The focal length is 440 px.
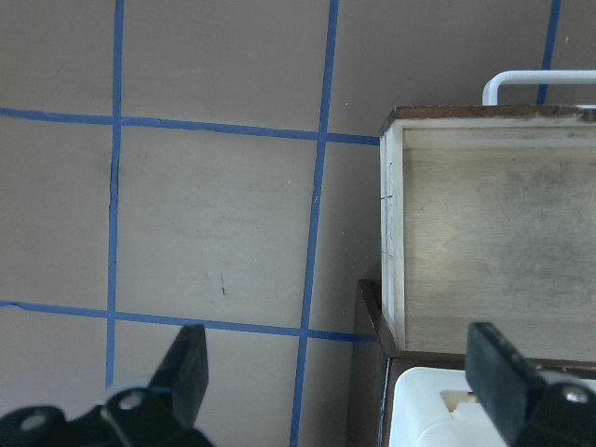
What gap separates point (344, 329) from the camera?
0.53m

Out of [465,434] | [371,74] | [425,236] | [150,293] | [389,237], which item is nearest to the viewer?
[465,434]

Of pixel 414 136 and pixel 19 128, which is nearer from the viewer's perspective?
pixel 414 136

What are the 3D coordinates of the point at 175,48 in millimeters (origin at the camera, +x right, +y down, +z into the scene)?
(-147, -196, 492)

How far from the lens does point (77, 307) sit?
1.758ft

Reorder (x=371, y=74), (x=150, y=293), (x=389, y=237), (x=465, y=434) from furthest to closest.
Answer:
1. (x=150, y=293)
2. (x=371, y=74)
3. (x=389, y=237)
4. (x=465, y=434)

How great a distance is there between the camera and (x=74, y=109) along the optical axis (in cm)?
50.4

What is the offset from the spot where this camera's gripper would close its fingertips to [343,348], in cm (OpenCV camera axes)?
(3.4, 11.6, 37.1)

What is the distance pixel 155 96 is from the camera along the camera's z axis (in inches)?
19.66

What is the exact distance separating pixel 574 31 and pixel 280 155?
351mm

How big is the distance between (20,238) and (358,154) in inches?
16.53

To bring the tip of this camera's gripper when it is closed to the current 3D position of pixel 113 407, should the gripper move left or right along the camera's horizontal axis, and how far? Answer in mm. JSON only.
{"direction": "left", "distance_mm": 54}

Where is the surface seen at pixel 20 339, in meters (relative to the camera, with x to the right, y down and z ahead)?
(-0.357, 0.147, 0.543)

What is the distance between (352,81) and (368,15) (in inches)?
2.86

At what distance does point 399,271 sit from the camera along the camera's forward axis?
353 mm

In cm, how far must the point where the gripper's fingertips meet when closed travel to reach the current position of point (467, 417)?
14.2

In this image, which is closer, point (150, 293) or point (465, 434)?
point (465, 434)

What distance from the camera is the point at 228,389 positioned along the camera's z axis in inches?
21.34

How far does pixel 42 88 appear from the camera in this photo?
1.649ft

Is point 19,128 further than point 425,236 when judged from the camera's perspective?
Yes

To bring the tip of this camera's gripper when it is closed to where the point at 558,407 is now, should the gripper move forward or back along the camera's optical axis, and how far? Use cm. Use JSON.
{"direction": "back", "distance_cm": 6.8}

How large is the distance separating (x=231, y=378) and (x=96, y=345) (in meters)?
0.17

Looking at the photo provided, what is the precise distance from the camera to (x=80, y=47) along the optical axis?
19.50 inches

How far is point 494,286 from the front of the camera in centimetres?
38.8

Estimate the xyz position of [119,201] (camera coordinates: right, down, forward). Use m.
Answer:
(-0.221, -0.025, 0.517)

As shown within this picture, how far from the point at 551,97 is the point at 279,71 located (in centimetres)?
30.6

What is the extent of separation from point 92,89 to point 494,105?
0.43 m
